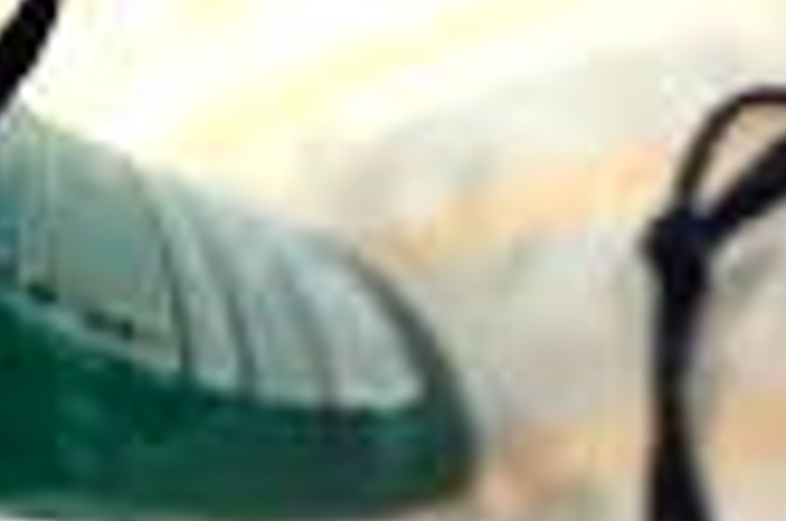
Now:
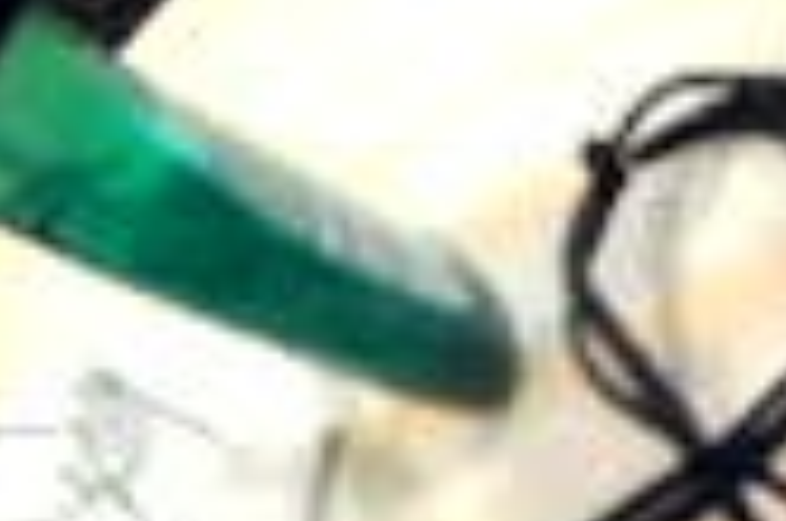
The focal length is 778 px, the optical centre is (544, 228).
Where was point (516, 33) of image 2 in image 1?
out of view
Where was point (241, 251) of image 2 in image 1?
[84, 400]
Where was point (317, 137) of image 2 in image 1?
[192, 62]
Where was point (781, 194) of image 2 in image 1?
out of view
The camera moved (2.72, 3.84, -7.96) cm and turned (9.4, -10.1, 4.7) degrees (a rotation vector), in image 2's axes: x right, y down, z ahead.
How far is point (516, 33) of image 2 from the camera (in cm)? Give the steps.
Match in image 1: out of view, so can't triangulate
Depth ~ 31.6 cm
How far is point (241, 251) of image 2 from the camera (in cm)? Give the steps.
Match in image 1: (84, 400)
Lens distortion: too large to triangulate
Depth ~ 17.1 cm
